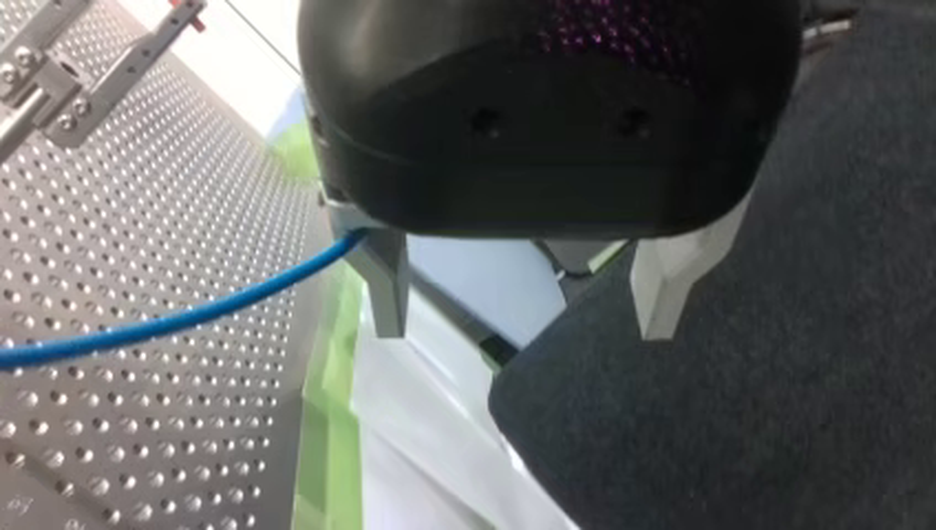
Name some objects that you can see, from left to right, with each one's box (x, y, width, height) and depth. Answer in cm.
metal bracket: [0, 0, 205, 161], 20.4 cm
green tape: [272, 121, 48, 62], 86.2 cm
green tape: [294, 265, 70, 265], 39.8 cm
white plastic sheet: [351, 292, 221, 238], 66.7 cm
dark gray fabric panel: [490, 7, 446, 523], 73.4 cm
green tape: [587, 241, 40, 33], 137.7 cm

